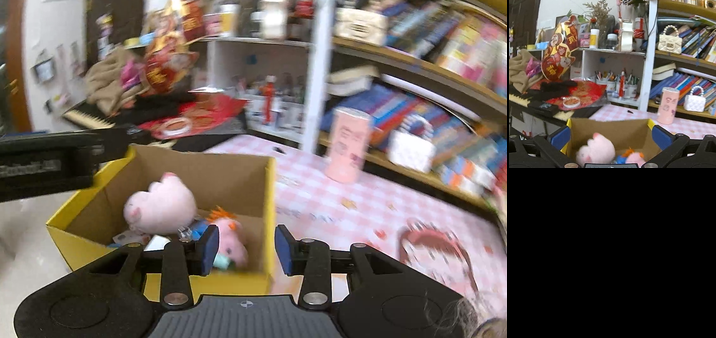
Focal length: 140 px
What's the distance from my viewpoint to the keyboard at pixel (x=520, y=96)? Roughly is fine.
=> about 709 mm
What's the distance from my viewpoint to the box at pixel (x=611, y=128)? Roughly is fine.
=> about 370 mm
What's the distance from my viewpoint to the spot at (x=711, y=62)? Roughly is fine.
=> about 620 mm
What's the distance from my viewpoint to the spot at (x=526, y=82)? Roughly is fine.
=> about 789 mm
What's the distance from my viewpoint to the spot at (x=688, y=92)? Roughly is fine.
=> about 683 mm
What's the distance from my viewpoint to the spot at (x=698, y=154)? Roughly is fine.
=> about 59 mm
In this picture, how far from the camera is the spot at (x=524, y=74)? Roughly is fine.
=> about 842 mm
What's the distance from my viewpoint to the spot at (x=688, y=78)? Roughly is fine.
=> about 693 mm
